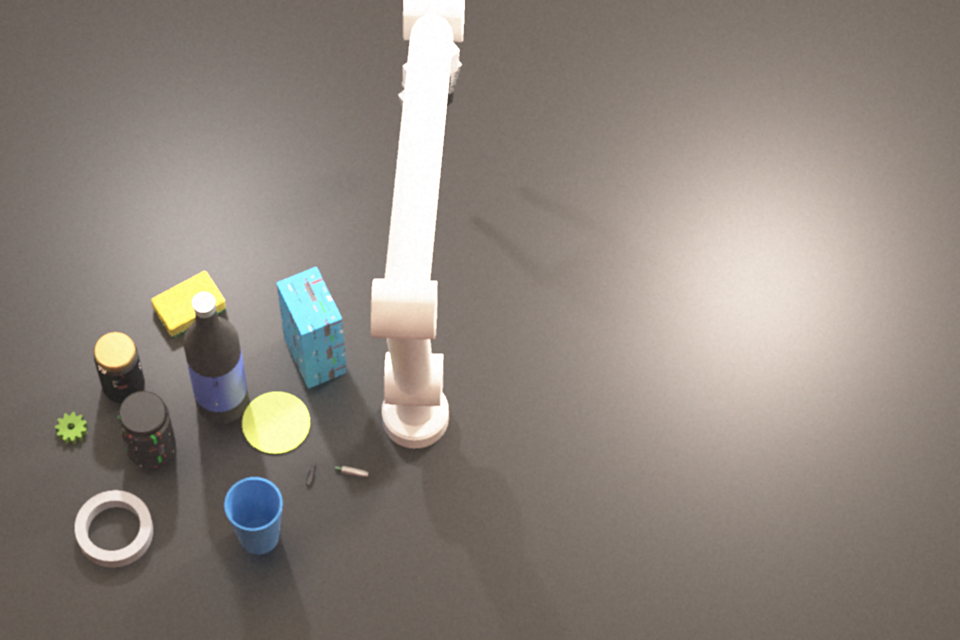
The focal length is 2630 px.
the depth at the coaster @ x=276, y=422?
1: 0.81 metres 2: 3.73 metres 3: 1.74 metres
2
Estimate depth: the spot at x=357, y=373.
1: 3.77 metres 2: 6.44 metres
1
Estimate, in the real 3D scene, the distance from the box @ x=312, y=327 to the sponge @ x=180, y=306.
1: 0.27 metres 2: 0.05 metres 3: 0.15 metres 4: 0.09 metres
1
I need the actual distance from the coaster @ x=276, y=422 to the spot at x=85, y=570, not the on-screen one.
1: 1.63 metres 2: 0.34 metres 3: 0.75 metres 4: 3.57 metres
2
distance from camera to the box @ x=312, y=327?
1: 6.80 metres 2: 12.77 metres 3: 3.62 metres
3
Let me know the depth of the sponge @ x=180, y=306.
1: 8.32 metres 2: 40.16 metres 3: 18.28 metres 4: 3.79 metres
4
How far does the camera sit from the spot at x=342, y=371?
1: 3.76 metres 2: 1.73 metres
1
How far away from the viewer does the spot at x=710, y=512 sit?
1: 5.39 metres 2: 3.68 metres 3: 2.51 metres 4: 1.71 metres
2
